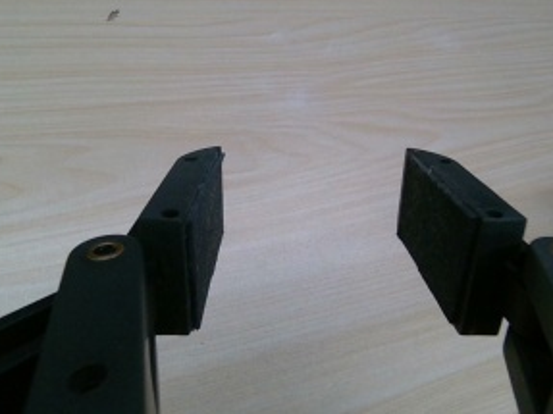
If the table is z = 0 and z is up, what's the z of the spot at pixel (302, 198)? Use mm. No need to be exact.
0

